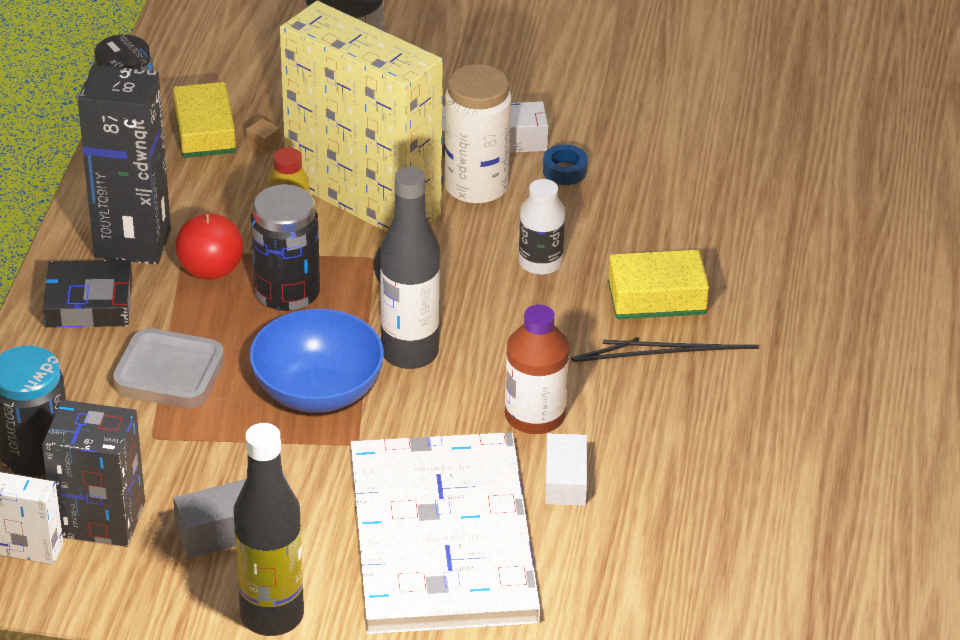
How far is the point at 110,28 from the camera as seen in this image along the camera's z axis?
425.8cm

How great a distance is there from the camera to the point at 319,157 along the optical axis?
2.866 m

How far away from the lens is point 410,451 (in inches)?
101.60

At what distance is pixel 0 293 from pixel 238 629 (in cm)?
145.2

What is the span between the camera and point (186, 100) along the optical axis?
298.0 centimetres

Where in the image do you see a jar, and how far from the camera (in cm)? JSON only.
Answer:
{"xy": [27, 406], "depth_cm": 250.7}

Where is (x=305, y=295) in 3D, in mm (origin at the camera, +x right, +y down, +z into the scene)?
(-184, -26, 2750)

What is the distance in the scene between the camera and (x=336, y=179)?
286.8 centimetres

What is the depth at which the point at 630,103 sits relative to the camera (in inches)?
119.96

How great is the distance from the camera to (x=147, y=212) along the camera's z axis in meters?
2.768

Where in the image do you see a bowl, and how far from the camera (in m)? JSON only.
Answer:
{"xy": [316, 359], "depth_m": 2.699}

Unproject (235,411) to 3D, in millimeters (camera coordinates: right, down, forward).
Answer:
(-248, 93, 2647)

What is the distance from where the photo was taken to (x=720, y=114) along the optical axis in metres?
3.034

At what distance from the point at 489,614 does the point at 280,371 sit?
15.59 inches

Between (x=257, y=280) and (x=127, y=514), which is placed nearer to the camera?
(x=127, y=514)

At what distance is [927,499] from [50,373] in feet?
2.838

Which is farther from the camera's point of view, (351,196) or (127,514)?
(351,196)

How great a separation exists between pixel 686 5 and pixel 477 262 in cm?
55.2

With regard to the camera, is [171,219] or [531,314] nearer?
[531,314]
